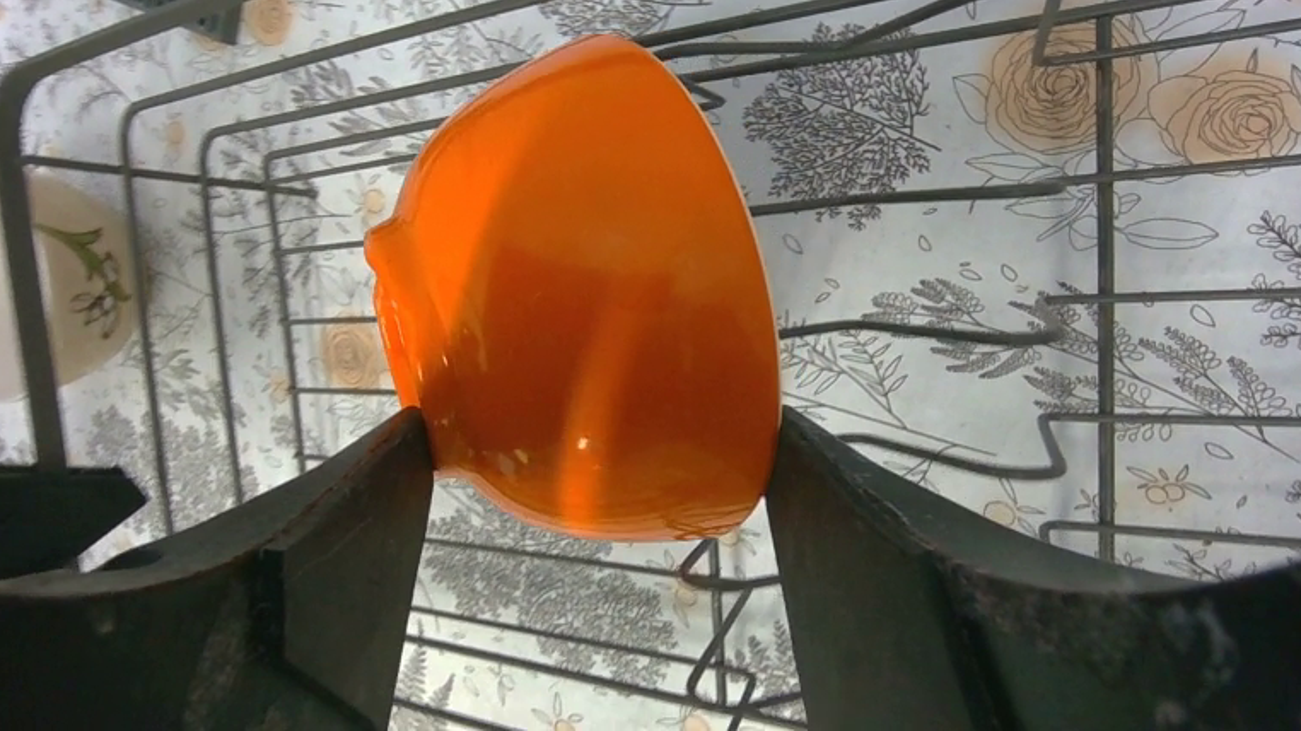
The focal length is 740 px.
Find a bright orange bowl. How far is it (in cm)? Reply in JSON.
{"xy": [572, 303], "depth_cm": 12.2}
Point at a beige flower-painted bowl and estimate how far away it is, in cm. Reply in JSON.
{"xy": [81, 234], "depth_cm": 34.6}
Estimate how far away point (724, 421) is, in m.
0.124
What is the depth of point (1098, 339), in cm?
20.7
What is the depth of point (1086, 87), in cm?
20.1
